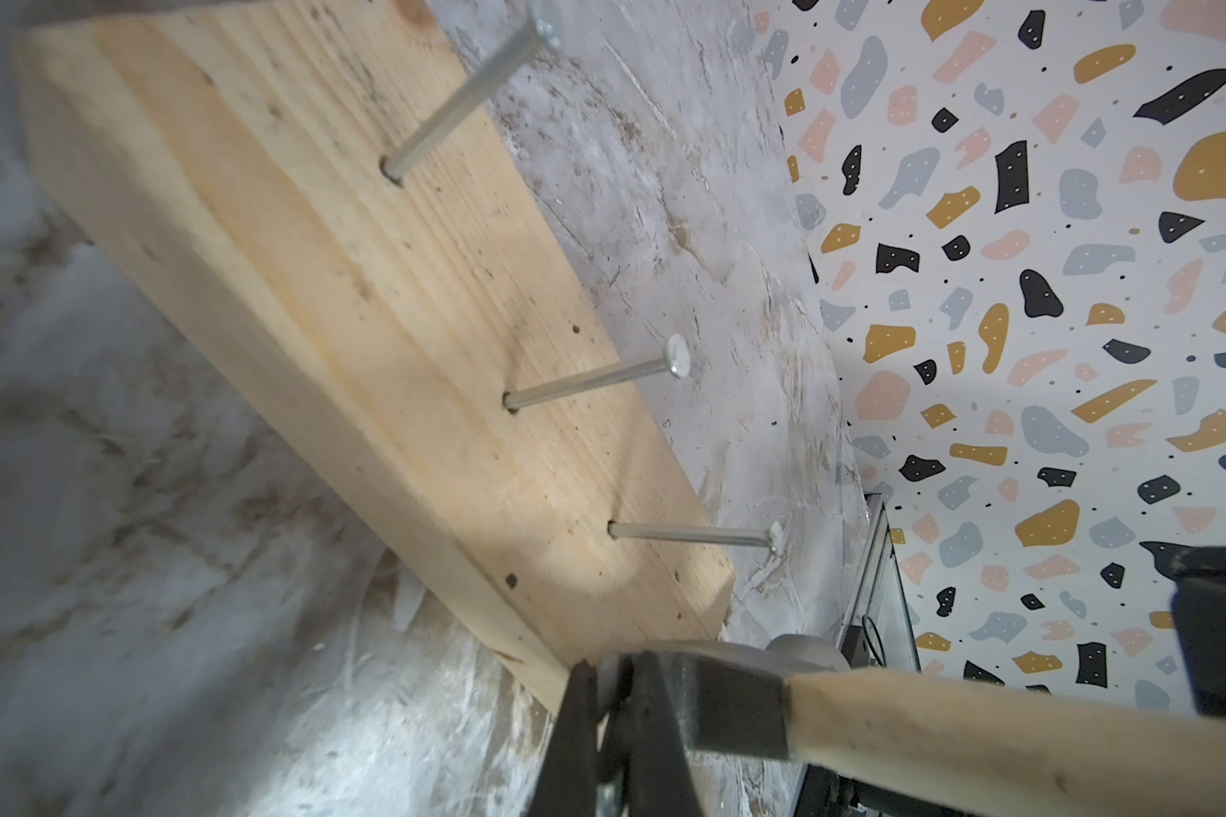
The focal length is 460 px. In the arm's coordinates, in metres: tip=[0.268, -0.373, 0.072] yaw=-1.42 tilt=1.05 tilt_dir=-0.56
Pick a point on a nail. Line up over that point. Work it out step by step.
Nail: pixel (539, 32)
Going straight down, the gripper lands at: (446, 649)
Gap right in the picture ≈ -0.046 m (measured in the arm's xy plane; from this camera angle, the point appears right of the landing spot)
Gap up in the picture ≈ 0.090 m
Picture right, in the arm's axes = (cos(yaw), sin(yaw)) = (cos(-1.42), sin(-1.42)) = (0.150, -0.989)
Picture up, in the arm's axes = (-sin(yaw), cos(yaw)) = (0.989, 0.150)
Move = gap right × picture right + gap up × picture up = -0.046 × (0.150, -0.989) + 0.090 × (0.989, 0.150) = (0.082, 0.059) m
Target = tip + move = (0.268, -0.373) + (0.082, 0.059) = (0.350, -0.314) m
Distance to move = √(0.082² + 0.059²) = 0.101 m
Already lined up (within 0.02 m)? 0.101 ≥ 0.02, so no
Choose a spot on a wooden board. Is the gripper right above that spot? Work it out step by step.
Wooden board: pixel (376, 302)
Going straight down, the gripper lands at: (446, 649)
Gap right in the picture ≈ -0.045 m
Gap up in the picture ≈ 0.070 m
Picture right, in the arm's axes = (cos(yaw), sin(yaw)) = (cos(-1.42), sin(-1.42)) = (0.150, -0.989)
Picture up, in the arm's axes = (-sin(yaw), cos(yaw)) = (0.989, 0.150)
Move = gap right × picture right + gap up × picture up = -0.045 × (0.150, -0.989) + 0.070 × (0.989, 0.150) = (0.062, 0.055) m
Target = tip + move = (0.268, -0.373) + (0.062, 0.055) = (0.330, -0.318) m
Distance to move = √(0.062² + 0.055²) = 0.083 m
Lined up (within 0.02 m)? 0.083 ≥ 0.02, so no
